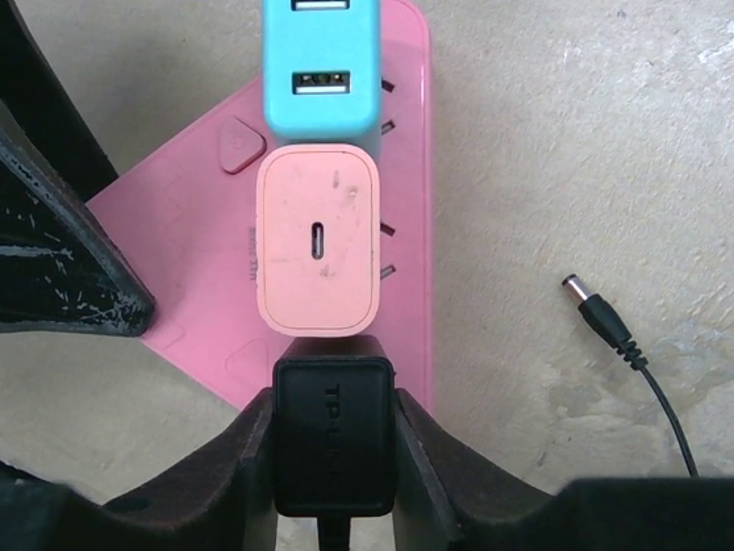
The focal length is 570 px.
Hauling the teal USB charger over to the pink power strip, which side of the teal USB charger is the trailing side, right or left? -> Right
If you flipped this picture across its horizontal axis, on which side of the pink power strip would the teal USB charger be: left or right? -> Right
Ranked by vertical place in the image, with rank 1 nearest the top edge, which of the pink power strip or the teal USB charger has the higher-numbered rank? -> The pink power strip
